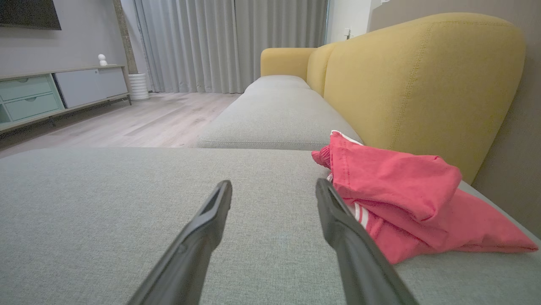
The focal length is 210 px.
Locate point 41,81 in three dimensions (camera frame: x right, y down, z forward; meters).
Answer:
(-1.938, -0.747, 1.652)

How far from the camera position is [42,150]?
492 millimetres

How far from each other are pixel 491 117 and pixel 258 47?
341.5 cm

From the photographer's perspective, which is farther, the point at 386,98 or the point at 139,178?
the point at 386,98

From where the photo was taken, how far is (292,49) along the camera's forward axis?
102.78 inches

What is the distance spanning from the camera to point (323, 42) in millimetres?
3233

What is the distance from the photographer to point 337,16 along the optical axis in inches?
96.39

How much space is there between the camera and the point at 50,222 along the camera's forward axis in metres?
0.251

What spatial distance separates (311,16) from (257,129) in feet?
10.889

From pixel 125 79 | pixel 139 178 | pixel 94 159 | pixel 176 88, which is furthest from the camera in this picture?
pixel 176 88

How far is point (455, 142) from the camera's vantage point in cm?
55.3

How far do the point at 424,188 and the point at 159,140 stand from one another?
170.6 centimetres

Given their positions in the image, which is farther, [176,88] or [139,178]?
[176,88]

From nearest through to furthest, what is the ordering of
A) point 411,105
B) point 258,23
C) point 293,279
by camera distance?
point 293,279, point 411,105, point 258,23

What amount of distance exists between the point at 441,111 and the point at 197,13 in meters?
3.770

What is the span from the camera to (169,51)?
340.1 centimetres

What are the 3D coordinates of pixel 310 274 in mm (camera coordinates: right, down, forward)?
(37, 101, 199)

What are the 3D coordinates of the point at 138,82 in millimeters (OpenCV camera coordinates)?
(-1857, -1225, 2888)

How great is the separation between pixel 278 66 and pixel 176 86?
6.729ft

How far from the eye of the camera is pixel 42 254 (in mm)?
212

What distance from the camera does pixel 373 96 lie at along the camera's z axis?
0.672m

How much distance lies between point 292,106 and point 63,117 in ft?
9.154

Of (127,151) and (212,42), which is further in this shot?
(212,42)
